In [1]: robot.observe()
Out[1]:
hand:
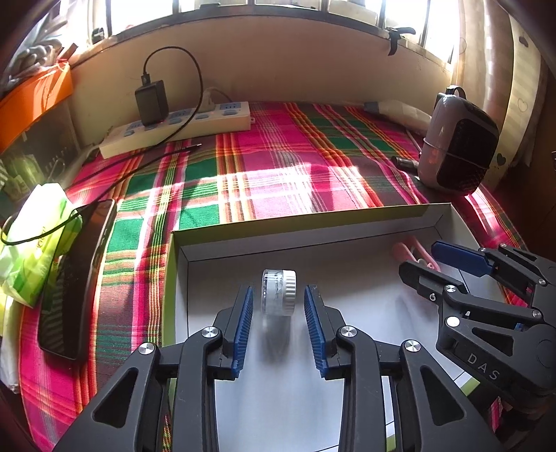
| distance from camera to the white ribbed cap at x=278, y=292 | 0.112 m |
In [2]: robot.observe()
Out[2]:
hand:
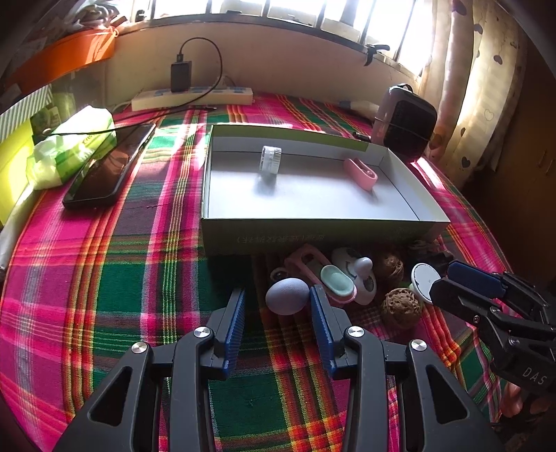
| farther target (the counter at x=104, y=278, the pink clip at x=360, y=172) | the pink clip |
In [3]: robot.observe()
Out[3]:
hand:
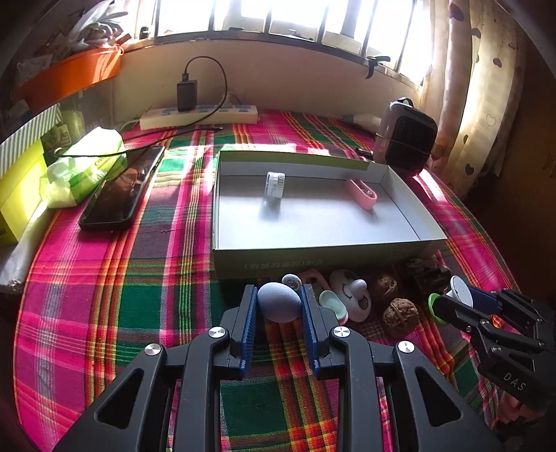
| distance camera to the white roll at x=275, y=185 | 0.215 m |
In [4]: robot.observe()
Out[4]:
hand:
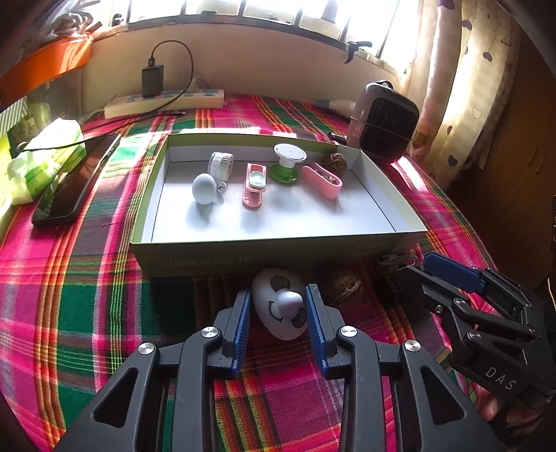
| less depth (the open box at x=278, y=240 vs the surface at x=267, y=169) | the open box at x=278, y=240 |
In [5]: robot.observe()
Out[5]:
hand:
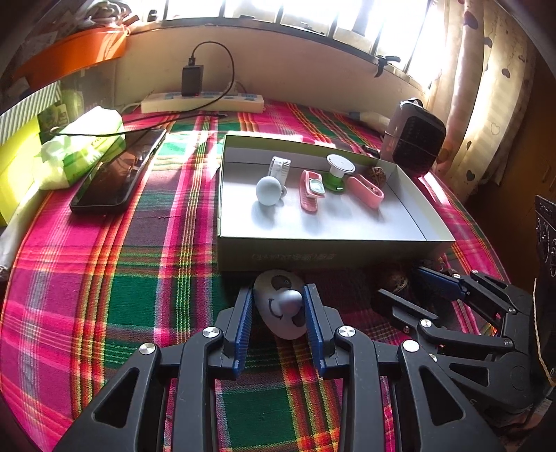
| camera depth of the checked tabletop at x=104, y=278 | 0.116 m |
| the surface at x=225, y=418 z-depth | 0.083 m |
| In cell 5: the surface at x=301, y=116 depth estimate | 0.419 m |
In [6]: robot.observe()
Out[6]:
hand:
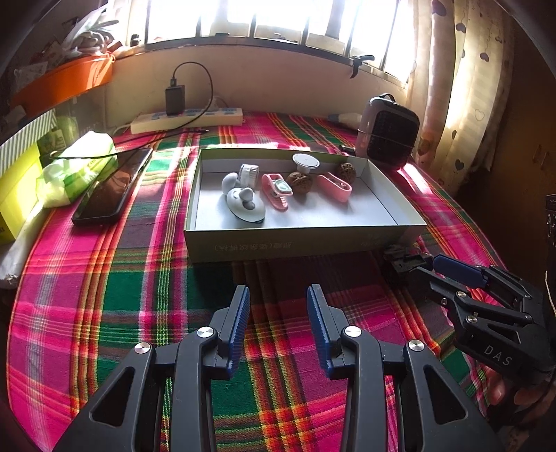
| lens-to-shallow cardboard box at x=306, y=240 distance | 0.167 m |
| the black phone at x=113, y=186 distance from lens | 0.212 m |
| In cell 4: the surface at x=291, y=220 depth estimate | 0.187 m |
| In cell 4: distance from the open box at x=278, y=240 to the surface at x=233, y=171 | 0.125 m |
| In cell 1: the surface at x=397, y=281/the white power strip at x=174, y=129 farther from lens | the white power strip at x=174, y=129 |
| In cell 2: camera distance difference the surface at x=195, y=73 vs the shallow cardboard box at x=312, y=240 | 0.230 m |
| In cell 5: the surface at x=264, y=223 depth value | 0.179 m |
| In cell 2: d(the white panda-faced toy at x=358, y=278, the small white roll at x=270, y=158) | 0.135 m |
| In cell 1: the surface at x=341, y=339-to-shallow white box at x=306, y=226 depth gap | 0.068 m |
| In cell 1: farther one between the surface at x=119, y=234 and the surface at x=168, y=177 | the surface at x=168, y=177 |
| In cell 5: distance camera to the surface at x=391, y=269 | 0.155 m |
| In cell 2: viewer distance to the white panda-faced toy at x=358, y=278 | 0.128 m |
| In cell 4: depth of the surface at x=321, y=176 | 0.214 m |
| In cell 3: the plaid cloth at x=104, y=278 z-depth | 0.136 m |
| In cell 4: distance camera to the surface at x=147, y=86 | 0.279 m |
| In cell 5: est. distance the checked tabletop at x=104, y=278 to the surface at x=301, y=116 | 0.457 m |
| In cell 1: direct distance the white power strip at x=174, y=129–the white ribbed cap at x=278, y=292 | 0.275 m |
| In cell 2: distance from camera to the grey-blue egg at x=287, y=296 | 0.111 m |
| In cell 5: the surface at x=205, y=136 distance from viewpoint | 0.267 m |
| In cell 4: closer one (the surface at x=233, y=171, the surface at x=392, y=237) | the surface at x=392, y=237 |
